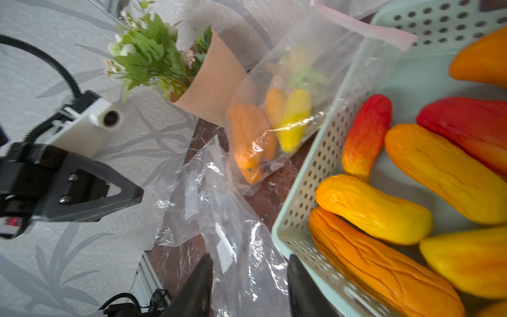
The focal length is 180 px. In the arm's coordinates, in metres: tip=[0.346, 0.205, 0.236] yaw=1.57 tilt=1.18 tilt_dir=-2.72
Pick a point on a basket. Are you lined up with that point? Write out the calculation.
Basket: at (447, 24)
Where the gripper would land if lowered vertically: (353, 269)
Error right in the image ≈ 0.173 m
Error up in the image ≈ 0.239 m
Image right, in the arm's axes = (cos(yaw), sin(yaw)) = (cos(1.57), sin(1.57)) = (0.001, 1.000)
Image up, in the arm's axes = (-sin(yaw), cos(yaw)) = (-1.000, 0.001)
Move = error right × image right + error up × image up = 0.173 × (0.001, 1.000) + 0.239 × (-1.000, 0.001) = (-0.239, 0.173) m
Target = tip + move = (0.346, 0.205) + (-0.239, 0.173) = (0.107, 0.378) m
Length of the move = √((-0.239)² + 0.173²) = 0.295 m
Lined up (within 0.02 m)? 0.295 ≥ 0.02, so no
